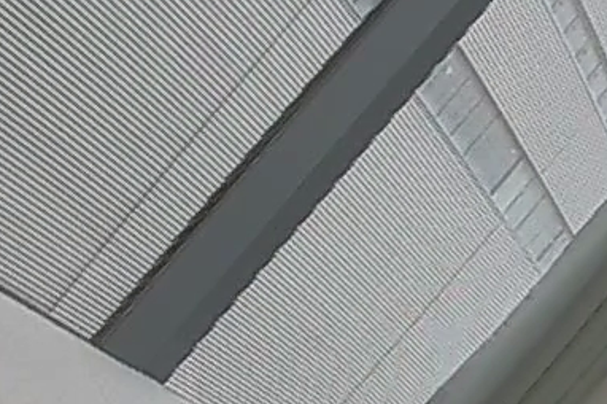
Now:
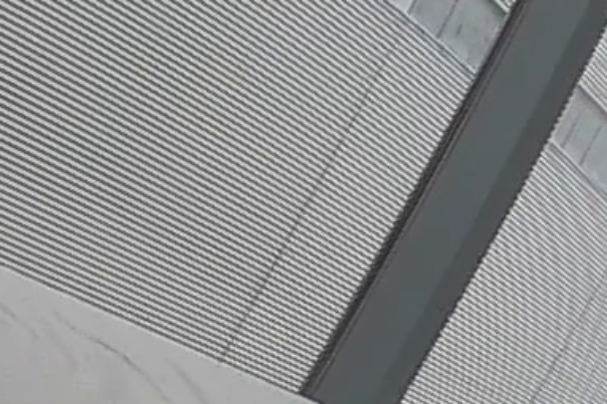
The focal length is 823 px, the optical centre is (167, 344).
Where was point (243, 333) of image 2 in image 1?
[50, 271]
